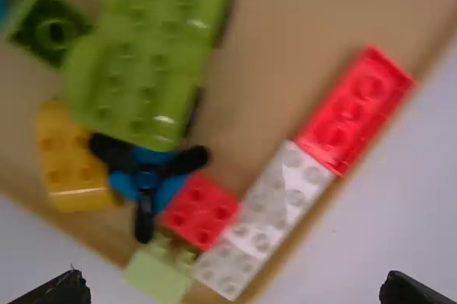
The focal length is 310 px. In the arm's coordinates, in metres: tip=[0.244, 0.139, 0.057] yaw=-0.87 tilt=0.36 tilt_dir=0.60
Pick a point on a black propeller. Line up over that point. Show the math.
Black propeller: pixel (146, 180)
Spot straight below the gripper: (227, 230)
Offset right in the image ≈ -0.039 m
Offset up in the image ≈ 0.028 m
Image right, in the arm's axes = (cos(yaw), sin(yaw)) = (cos(-0.87), sin(-0.87)) = (0.645, -0.764)
Image up, in the arm's axes = (-sin(yaw), cos(yaw)) = (0.764, 0.645)
Move = offset right * image right + offset up * image up = -0.039 * (0.645, -0.764) + 0.028 * (0.764, 0.645) = (-0.004, 0.048) m
New position = tip + move = (0.244, 0.139) + (-0.004, 0.048) = (0.240, 0.187) m
Length of the move = sqrt((-0.004)^2 + 0.048^2) = 0.048 m
Lined up before moving (within 0.02 m)? 0.048 >= 0.02, so no
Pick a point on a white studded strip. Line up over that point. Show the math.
White studded strip: pixel (259, 213)
Spot straight below the gripper: (227, 230)
Offset right in the image ≈ 0.018 m
Offset up in the image ≈ 0.007 m
Image right, in the arm's axes = (cos(yaw), sin(yaw)) = (cos(-0.87), sin(-0.87)) = (0.645, -0.764)
Image up, in the arm's axes = (-sin(yaw), cos(yaw)) = (0.764, 0.645)
Move = offset right * image right + offset up * image up = 0.018 * (0.645, -0.764) + 0.007 * (0.764, 0.645) = (0.017, -0.009) m
New position = tip + move = (0.244, 0.139) + (0.017, -0.009) = (0.261, 0.130) m
Length of the move = sqrt(0.017^2 + (-0.009)^2) = 0.019 m
Lined up before moving (within 0.02 m)? 0.019 < 0.02, so yes
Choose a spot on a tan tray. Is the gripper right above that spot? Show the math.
Tan tray: pixel (434, 36)
Spot straight below the gripper: (227, 230)
Offset right in the image ≈ 0.119 m
Offset up in the image ≈ 0.105 m
Image right, in the arm's axes = (cos(yaw), sin(yaw)) = (cos(-0.87), sin(-0.87)) = (0.645, -0.764)
Image up, in the arm's axes = (-sin(yaw), cos(yaw)) = (0.764, 0.645)
Move = offset right * image right + offset up * image up = 0.119 * (0.645, -0.764) + 0.105 * (0.764, 0.645) = (0.157, -0.023) m
New position = tip + move = (0.244, 0.139) + (0.157, -0.023) = (0.401, 0.116) m
Length of the move = sqrt(0.157^2 + (-0.023)^2) = 0.159 m
Lined up (within 0.02 m)? 0.159 >= 0.02, so no
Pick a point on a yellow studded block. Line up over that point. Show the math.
Yellow studded block: pixel (71, 164)
Spot straight below the gripper: (227, 230)
Offset right in the image ≈ -0.078 m
Offset up in the image ≈ 0.037 m
Image right, in the arm's axes = (cos(yaw), sin(yaw)) = (cos(-0.87), sin(-0.87)) = (0.645, -0.764)
Image up, in the arm's axes = (-sin(yaw), cos(yaw)) = (0.764, 0.645)
Move = offset right * image right + offset up * image up = -0.078 * (0.645, -0.764) + 0.037 * (0.764, 0.645) = (-0.022, 0.083) m
New position = tip + move = (0.244, 0.139) + (-0.022, 0.083) = (0.222, 0.222) m
Length of the move = sqrt((-0.022)^2 + 0.083^2) = 0.086 m
Lined up before moving (within 0.02 m)? 0.086 >= 0.02, so no
